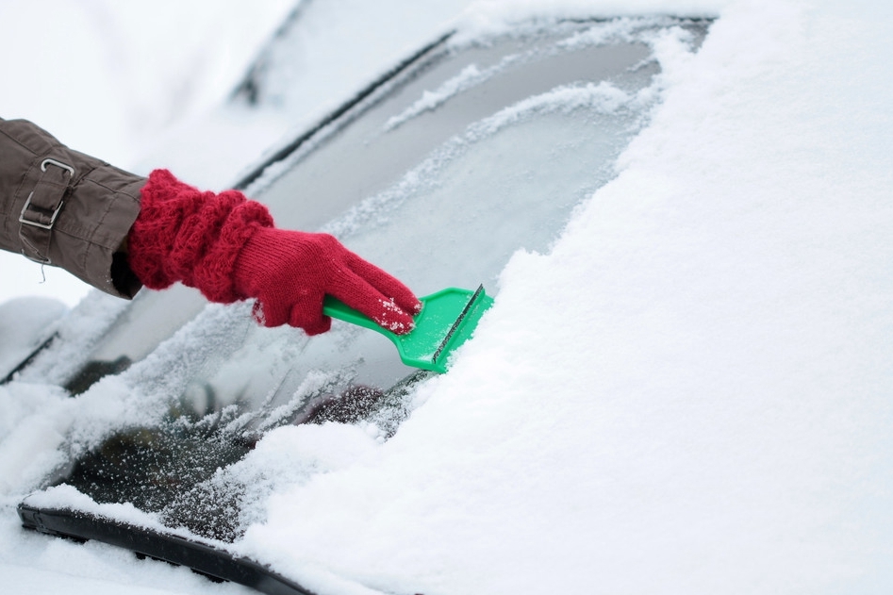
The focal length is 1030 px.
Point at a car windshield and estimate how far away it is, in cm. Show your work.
Pixel: (391, 207)
Edges: (94, 500), (669, 19)
Span in pixels = √((669 - 94)² + (500 - 19)²) = 750 px
Actual span ≈ 73.7 cm
Distance from the camera = focal length · actual span / span in pixels = 1030 · 73.7 / 750 = 101.2 cm
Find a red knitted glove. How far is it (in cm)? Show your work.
Pixel: (256, 260)
Edges: (137, 218), (417, 311)
Span in pixels = √((417 - 137)² + (311 - 218)²) = 295 px
Actual span ≈ 26.1 cm
Distance from the camera = focal length · actual span / span in pixels = 1030 · 26.1 / 295 = 91.1 cm
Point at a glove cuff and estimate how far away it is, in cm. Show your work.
Pixel: (192, 236)
Edges: (130, 230), (270, 226)
Span in pixels = √((270 - 130)² + (230 - 226)²) = 140 px
Actual span ≈ 12.4 cm
Distance from the camera = focal length · actual span / span in pixels = 1030 · 12.4 / 140 = 91.2 cm
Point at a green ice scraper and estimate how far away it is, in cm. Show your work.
Pixel: (430, 324)
Edges: (326, 315), (479, 319)
Span in pixels = √((479 - 326)² + (319 - 315)²) = 153 px
Actual span ≈ 13.0 cm
Distance from the camera = focal length · actual span / span in pixels = 1030 · 13.0 / 153 = 87.5 cm
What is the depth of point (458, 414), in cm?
77.8
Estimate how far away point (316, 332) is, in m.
0.923
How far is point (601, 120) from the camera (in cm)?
104.1
